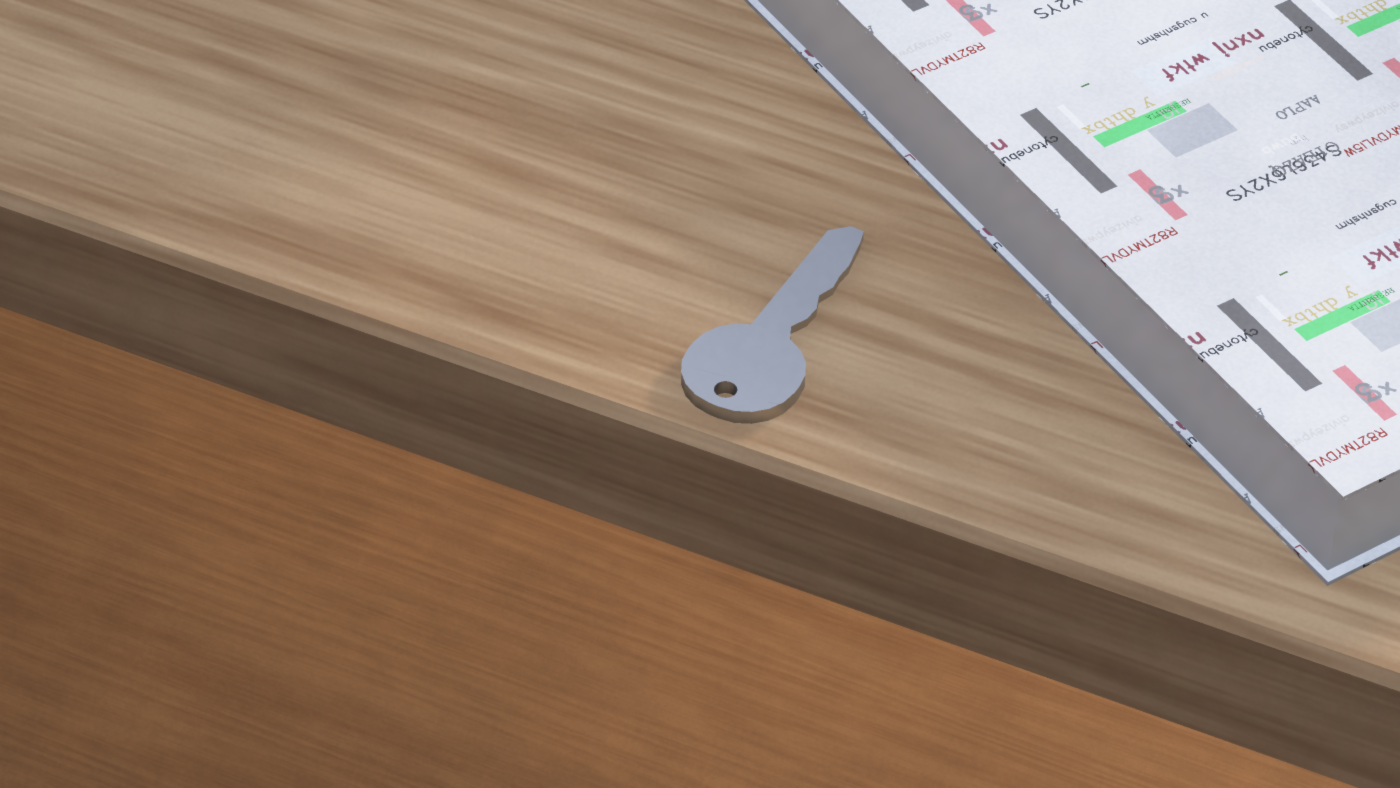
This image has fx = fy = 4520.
the camera and the key at [766, 343] less than 24 inches apart? Answer yes or no.
Answer:
No
The point at [1216, 683] — depth?
Answer:
Approx. 29.4 inches
Which is further off, the point at [700, 187] or the point at [465, 487]?
Answer:
The point at [465, 487]
How much depth separates the point at [1231, 175] from the point at [291, 459]?
Answer:
Approx. 41.0 inches
